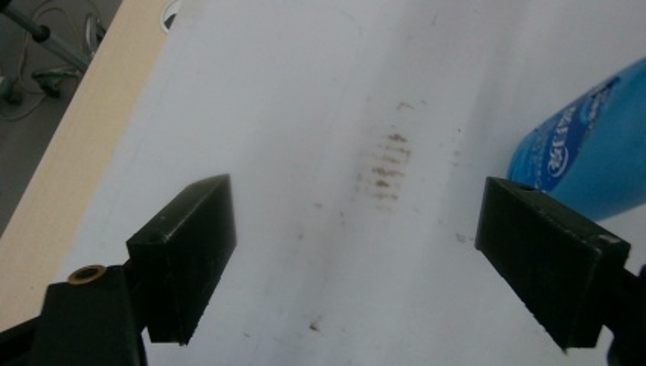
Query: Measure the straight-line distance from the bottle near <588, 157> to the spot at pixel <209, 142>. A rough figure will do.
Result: Around 29 cm, point to point.
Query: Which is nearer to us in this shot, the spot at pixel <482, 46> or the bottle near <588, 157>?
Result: That would be the bottle near <588, 157>.
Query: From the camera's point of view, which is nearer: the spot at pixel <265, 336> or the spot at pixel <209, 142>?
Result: The spot at pixel <265, 336> sits closer.
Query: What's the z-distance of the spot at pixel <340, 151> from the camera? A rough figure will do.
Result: Roughly 31 cm.
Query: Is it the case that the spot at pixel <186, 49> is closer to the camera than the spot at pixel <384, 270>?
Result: no
